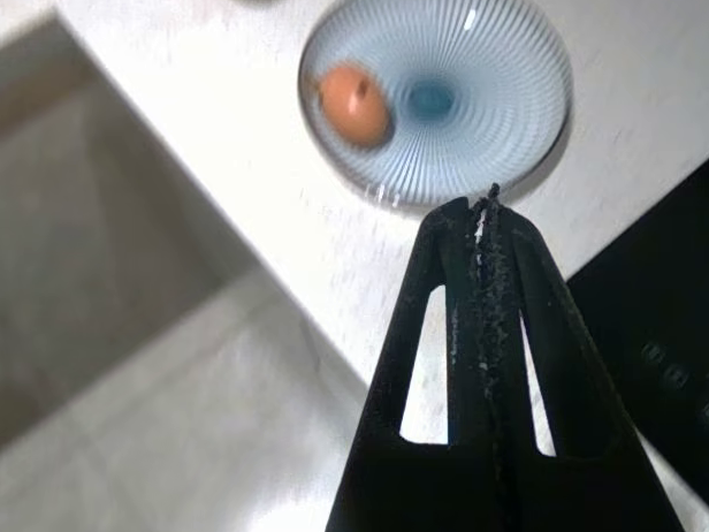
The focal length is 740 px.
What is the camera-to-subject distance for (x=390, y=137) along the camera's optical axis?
0.498 m

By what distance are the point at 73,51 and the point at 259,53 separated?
16.0 centimetres

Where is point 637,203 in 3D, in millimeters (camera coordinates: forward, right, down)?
(487, 190, -43)

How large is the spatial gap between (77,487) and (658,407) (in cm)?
106.7

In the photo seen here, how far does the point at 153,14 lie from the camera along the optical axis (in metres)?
0.546

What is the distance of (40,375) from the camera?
131.4cm

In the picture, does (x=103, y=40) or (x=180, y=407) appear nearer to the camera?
(x=103, y=40)

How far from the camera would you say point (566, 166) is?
49.7 cm

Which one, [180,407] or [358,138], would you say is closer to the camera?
[358,138]

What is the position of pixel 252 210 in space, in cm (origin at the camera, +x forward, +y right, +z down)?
(49.2, -6.6, -3.7)

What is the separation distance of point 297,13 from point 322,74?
0.067 meters

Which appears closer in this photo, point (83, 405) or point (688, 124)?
point (688, 124)

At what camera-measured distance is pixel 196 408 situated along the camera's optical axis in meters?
1.290

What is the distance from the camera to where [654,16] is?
0.537 metres

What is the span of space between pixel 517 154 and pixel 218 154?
7.84 inches

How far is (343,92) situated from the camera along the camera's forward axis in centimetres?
46.7

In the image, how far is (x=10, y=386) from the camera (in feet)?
4.292

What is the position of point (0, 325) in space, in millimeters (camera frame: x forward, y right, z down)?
(1347, -621, 103)

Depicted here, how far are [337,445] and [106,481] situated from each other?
38.3 centimetres

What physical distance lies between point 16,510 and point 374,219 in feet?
3.364

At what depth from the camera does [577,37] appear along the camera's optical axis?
53.1 centimetres
